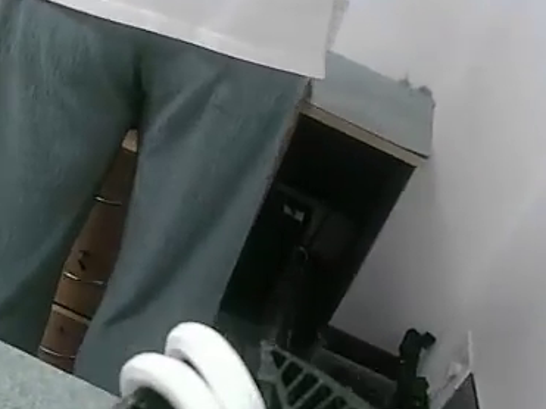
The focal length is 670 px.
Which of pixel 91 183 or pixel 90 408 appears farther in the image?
pixel 91 183

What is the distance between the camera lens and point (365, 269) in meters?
1.720

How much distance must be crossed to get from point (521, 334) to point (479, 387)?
158mm

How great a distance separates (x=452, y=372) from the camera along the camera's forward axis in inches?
59.02

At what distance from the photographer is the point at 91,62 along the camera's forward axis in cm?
80.0

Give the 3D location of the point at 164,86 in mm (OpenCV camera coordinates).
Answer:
(-132, -144, 827)

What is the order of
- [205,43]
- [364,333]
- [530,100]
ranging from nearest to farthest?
[205,43] < [530,100] < [364,333]

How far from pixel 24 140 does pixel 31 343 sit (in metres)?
0.373

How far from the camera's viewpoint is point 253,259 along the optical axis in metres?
1.633

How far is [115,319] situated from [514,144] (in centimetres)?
97.6

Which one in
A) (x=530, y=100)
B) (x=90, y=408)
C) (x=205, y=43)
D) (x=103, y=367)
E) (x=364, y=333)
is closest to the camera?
(x=90, y=408)

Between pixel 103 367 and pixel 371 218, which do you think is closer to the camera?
pixel 103 367

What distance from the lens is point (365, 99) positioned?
1.470 metres

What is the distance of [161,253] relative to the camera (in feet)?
3.059

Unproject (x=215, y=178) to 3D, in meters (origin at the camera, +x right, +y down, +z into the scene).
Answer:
(-0.075, -0.034, 0.883)

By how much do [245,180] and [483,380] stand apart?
2.454 ft

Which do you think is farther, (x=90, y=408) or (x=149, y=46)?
(x=149, y=46)

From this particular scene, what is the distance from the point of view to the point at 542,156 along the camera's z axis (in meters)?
1.421

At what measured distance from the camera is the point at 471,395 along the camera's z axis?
1364 mm

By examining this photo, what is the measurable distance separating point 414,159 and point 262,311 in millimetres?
601

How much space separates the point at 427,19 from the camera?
1585mm

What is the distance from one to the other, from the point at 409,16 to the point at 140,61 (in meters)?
0.952

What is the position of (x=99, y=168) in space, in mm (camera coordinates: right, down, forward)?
(-232, -48, 903)
